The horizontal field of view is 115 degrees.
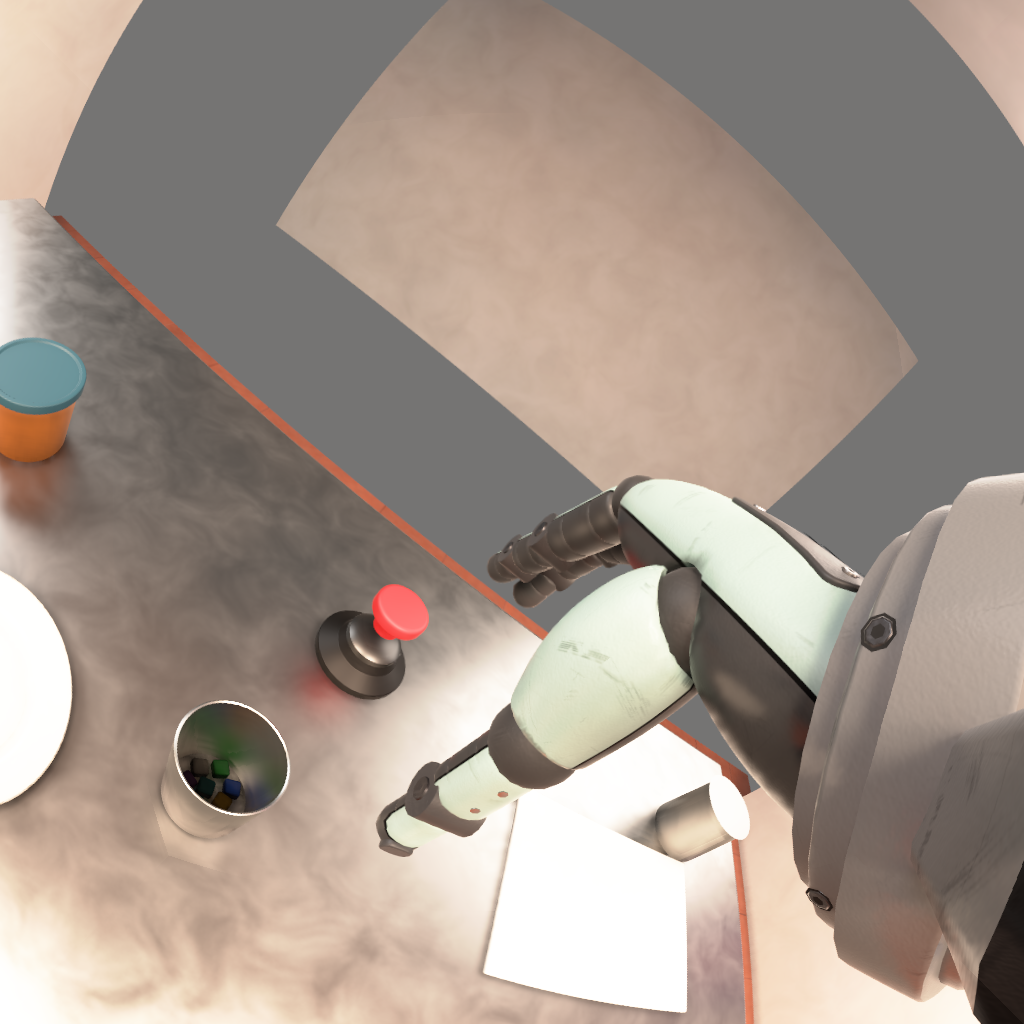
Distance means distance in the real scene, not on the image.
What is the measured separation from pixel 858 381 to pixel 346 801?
4564 millimetres

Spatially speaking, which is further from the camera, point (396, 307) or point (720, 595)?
point (396, 307)

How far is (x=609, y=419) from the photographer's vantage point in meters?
4.024

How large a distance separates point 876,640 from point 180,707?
41.3 centimetres

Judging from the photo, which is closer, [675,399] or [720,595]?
[720,595]

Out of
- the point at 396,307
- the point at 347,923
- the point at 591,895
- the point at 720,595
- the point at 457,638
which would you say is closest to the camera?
the point at 720,595

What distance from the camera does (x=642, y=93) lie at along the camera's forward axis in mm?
2824

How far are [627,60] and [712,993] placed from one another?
466.9cm

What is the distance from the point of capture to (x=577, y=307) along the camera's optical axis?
3.673 m

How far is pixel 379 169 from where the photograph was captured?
11.050ft

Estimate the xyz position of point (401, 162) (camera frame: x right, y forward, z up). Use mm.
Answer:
(-881, 3326, 2786)

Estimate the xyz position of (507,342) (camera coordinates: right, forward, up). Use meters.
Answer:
(-0.036, 3.880, 1.344)

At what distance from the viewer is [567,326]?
147.69 inches

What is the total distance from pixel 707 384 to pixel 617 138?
206.7cm

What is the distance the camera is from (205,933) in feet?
0.661

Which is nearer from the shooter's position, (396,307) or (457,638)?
(457,638)

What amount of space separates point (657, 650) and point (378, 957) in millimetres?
377

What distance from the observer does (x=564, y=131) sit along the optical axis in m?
3.065

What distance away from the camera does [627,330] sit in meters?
3.688

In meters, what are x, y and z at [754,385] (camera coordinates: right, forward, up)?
(1.951, 3.689, 1.018)

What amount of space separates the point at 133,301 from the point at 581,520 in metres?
0.768

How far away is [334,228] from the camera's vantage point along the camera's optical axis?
363.1 cm

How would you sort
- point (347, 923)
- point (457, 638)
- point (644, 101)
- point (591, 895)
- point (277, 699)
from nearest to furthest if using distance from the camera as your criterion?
point (347, 923) < point (277, 699) < point (591, 895) < point (457, 638) < point (644, 101)
